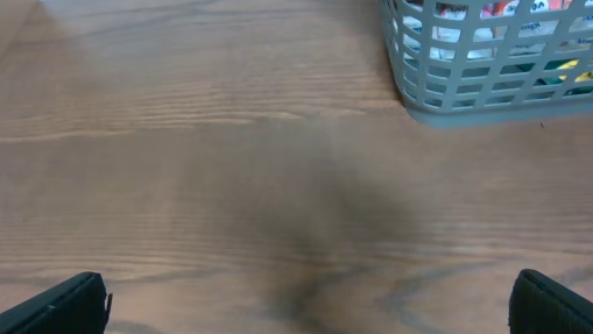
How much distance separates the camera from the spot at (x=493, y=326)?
The camera is 314 millimeters from the spot at (x=493, y=326).
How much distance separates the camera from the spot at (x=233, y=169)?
The camera is 431 millimeters from the spot at (x=233, y=169).
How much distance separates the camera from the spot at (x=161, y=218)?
The camera is 409 millimeters from the spot at (x=161, y=218).
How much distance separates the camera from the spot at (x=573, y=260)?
The camera is 333 millimeters from the spot at (x=573, y=260).
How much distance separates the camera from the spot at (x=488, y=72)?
The camera is 332 millimeters from the spot at (x=488, y=72).
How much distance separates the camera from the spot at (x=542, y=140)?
The camera is 399 millimeters from the spot at (x=542, y=140).
